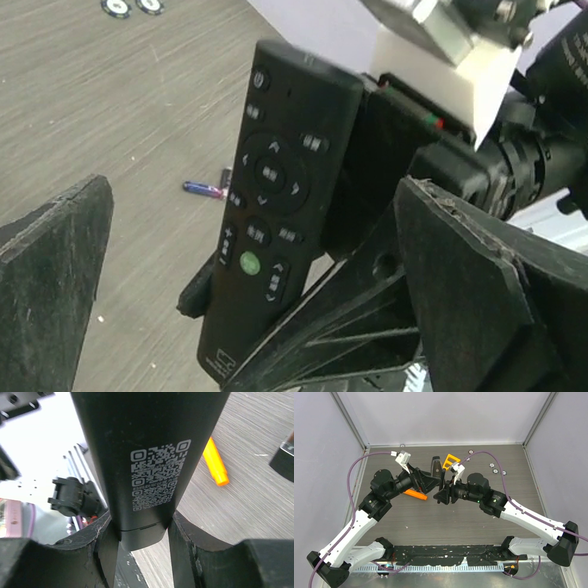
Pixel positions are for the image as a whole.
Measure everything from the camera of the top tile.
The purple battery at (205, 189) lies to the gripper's left.
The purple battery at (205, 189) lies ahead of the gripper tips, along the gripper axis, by 9 inches.
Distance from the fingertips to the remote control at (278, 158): 1 inch.
